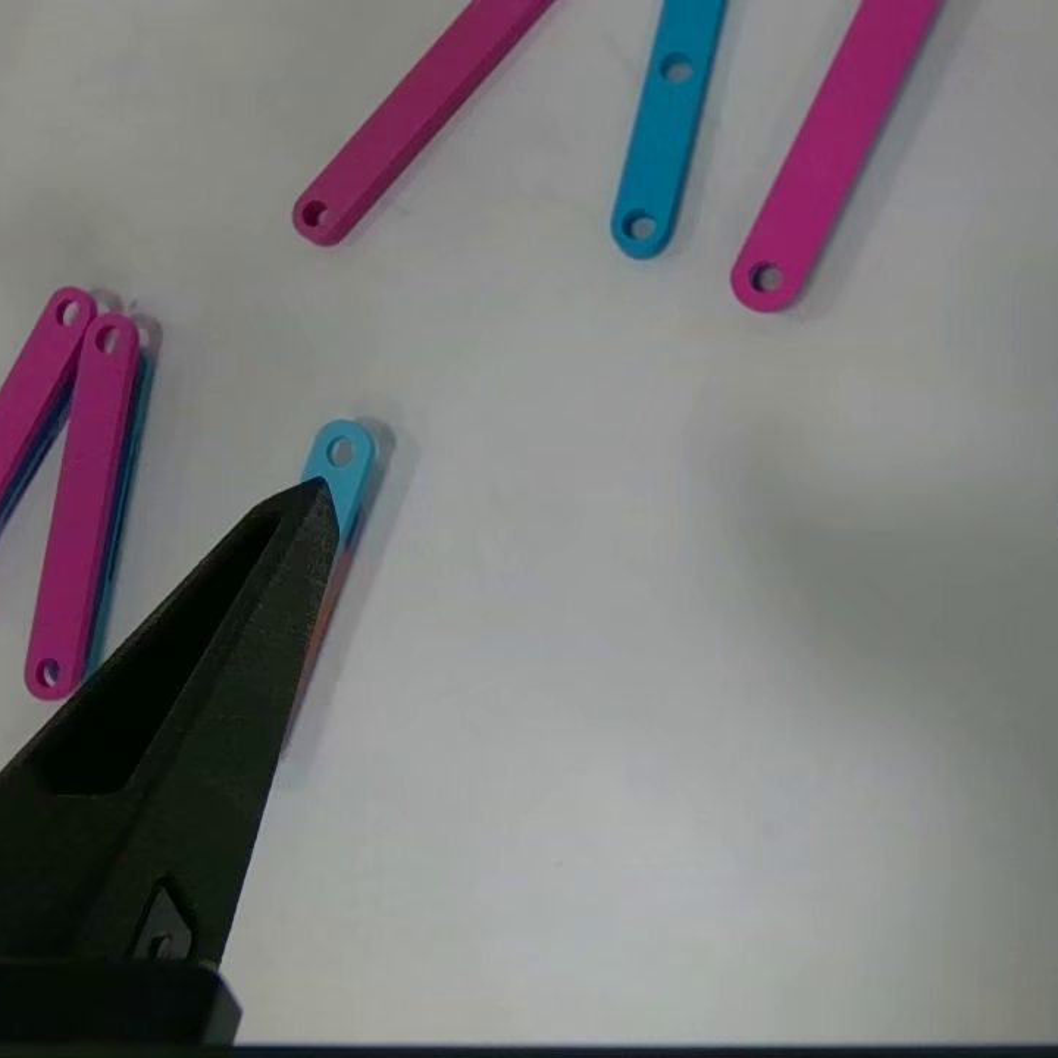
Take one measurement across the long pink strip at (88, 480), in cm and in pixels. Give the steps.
Actual size: about 12.9 cm
Opposite edges: (52, 698), (117, 314)
Size in the image = sqrt((117 - 52)^2 + (698 - 314)^2) = 389 px
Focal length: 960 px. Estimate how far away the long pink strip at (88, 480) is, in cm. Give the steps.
Distance = focal length * actual size / size in the image = 960 * 12.9 / 389 = 31.8 cm
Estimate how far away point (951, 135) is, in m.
0.274
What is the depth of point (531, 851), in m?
0.277
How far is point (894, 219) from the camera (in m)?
0.275
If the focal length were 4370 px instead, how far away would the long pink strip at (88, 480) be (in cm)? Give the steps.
Distance = focal length * actual size / size in the image = 4370 * 12.9 / 389 = 144.9 cm
